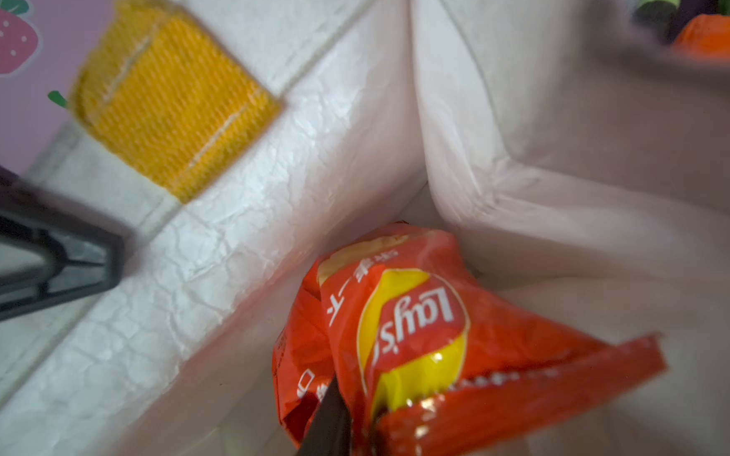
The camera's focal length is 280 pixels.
Query: How much distance lies between the surface at (86, 156) and the surface at (74, 247), point to point?
Result: 22 millimetres
Query: How far into the scene is the surface at (86, 156), counting from the camera?
Result: 70 millimetres
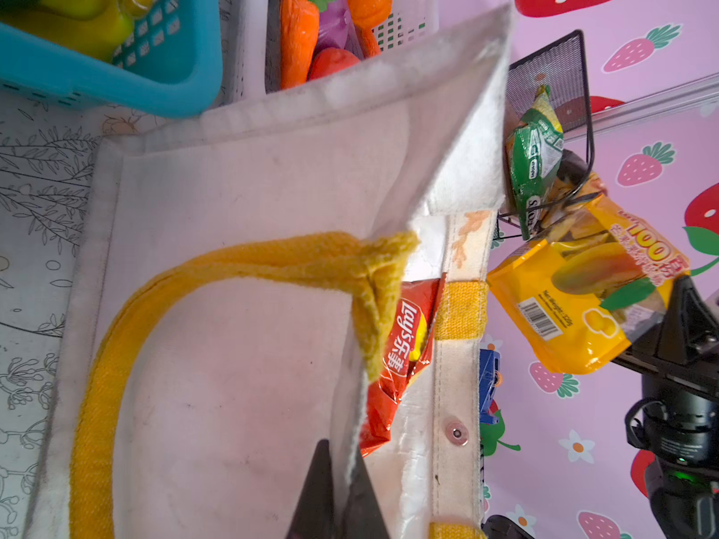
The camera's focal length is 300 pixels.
Query: How much distance lies between the surface at (57, 295) and the surface at (72, 305), point to point?
Result: 10 millimetres
Query: How far into the scene is the surface at (462, 255), counting from the camera?
Result: 229 millimetres
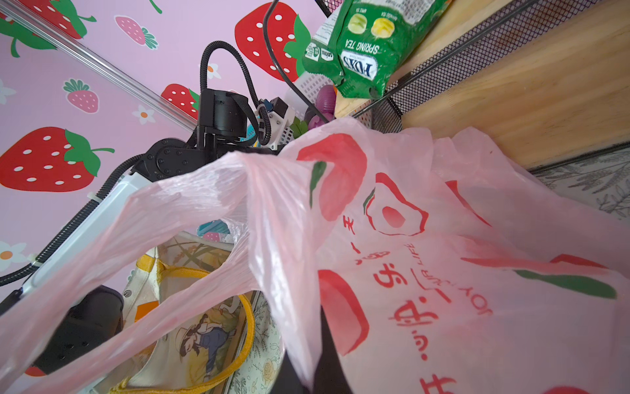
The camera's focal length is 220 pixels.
Query: How much distance lies between the surface at (324, 336) and the surface at (66, 63), point to point?
Result: 1007 millimetres
Query: How far into the scene is the surface at (555, 126), counting from the camera?
Result: 205 millimetres
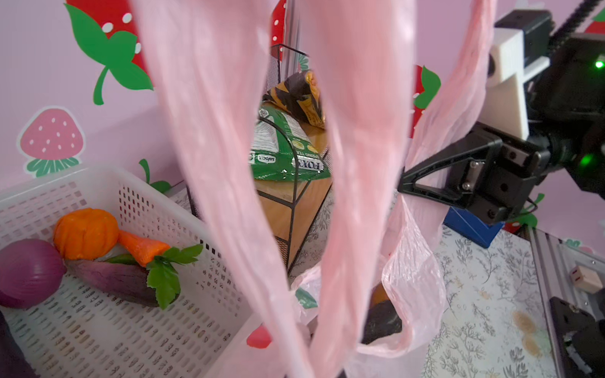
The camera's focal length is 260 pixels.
Query: How much distance lies between the surface at (60, 15) and the surface at (539, 270), point to point?
Result: 886 millimetres
Query: How far into the scene is the surface at (587, 221), counting from the camera?
Result: 549 millimetres
